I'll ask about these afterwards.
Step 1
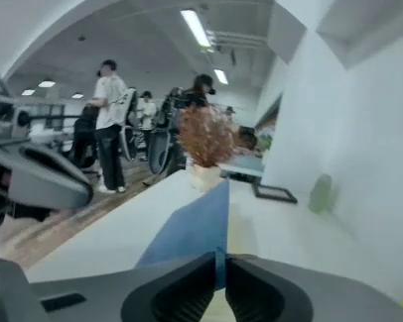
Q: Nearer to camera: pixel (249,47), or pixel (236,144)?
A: Pixel (236,144).
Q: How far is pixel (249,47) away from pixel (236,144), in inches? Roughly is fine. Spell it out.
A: One hundred twenty-nine inches.
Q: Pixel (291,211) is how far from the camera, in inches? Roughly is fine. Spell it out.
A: Fifteen inches.
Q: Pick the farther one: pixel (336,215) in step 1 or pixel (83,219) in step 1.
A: Pixel (83,219) in step 1.
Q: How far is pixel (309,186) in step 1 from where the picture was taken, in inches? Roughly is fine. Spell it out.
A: Twenty inches.
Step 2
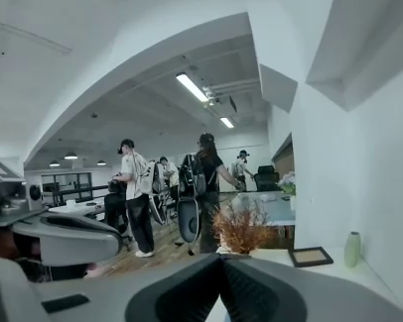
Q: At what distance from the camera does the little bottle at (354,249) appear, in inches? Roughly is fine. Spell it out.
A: Eleven inches.
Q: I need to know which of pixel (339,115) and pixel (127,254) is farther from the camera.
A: Pixel (127,254).
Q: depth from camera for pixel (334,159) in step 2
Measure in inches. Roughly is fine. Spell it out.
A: Eighteen inches.
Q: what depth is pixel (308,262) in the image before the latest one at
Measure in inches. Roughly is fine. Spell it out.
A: Eight inches.
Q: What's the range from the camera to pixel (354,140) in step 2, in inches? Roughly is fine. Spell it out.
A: Sixteen inches.
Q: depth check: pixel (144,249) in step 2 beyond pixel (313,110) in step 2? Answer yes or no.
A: Yes.
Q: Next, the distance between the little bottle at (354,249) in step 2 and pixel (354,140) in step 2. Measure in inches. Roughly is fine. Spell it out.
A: Sixteen inches.
